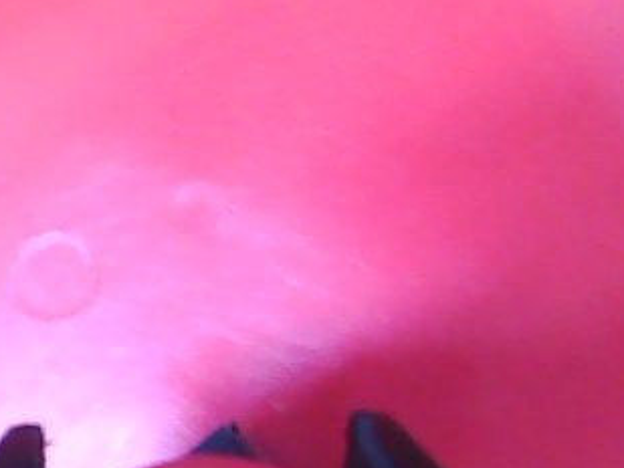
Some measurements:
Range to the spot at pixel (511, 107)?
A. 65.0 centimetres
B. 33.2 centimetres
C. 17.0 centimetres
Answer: C
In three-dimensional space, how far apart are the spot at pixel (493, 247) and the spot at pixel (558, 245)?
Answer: 1.0 centimetres.
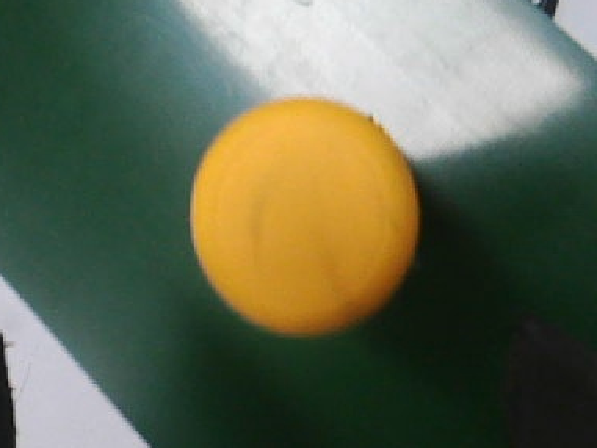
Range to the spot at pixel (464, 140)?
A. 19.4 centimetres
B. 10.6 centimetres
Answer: A
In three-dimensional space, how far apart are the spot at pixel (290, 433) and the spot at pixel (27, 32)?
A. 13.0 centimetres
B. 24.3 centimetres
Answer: A
